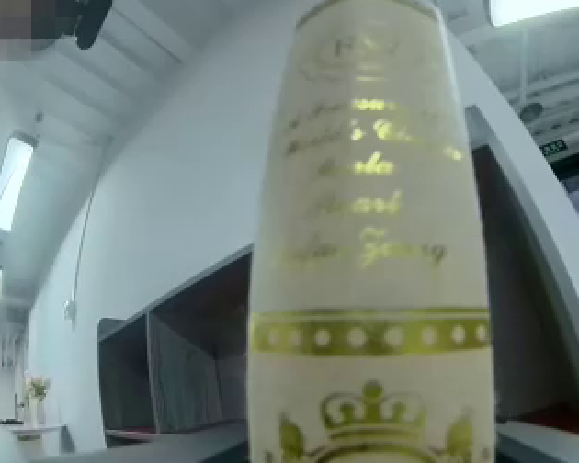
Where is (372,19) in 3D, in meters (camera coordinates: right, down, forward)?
(0.020, -0.064, 0.071)

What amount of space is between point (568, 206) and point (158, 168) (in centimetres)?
120.8

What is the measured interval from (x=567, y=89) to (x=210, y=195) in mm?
2997

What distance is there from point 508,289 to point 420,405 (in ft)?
1.034

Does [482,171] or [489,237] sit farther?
[489,237]

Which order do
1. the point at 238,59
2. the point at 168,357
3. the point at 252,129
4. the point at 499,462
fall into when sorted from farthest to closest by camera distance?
1. the point at 238,59
2. the point at 252,129
3. the point at 168,357
4. the point at 499,462

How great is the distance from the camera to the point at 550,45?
1.365 meters

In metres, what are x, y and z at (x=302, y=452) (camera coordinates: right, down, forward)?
(0.000, 0.043, 0.045)

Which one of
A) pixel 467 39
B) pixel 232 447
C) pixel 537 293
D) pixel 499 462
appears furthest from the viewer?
pixel 467 39

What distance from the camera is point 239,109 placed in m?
0.828

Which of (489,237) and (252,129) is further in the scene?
(252,129)

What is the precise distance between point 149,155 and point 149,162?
0.061 metres

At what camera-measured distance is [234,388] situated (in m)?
0.487

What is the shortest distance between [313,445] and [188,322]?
544mm

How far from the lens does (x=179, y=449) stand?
0.214 ft

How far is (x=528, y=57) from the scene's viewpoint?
151.2cm

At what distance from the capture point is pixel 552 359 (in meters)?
0.191

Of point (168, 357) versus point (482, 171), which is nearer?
point (482, 171)

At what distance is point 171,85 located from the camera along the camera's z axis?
1476mm

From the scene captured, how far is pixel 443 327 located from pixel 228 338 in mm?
543

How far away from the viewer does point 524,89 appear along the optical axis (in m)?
1.618

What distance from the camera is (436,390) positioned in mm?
41

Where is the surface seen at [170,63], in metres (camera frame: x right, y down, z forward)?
(-0.770, -1.012, 1.650)
